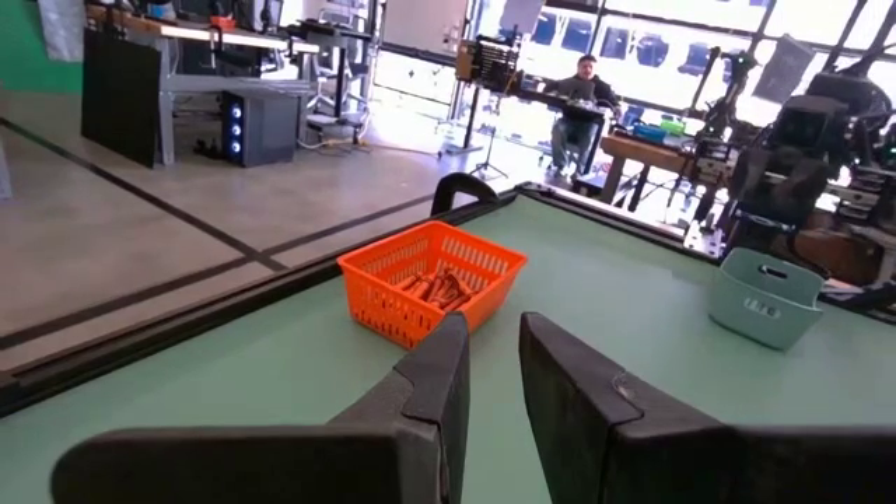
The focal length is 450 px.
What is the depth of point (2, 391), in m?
0.262
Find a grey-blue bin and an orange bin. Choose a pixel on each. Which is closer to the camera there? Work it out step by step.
Grey-blue bin: at (763, 297), depth ≈ 50.7 cm
Orange bin: at (392, 303), depth ≈ 37.8 cm
Comparison: 37.8 < 50.7
Closer to the camera: orange bin
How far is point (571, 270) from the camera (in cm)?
61.2
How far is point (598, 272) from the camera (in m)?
0.623
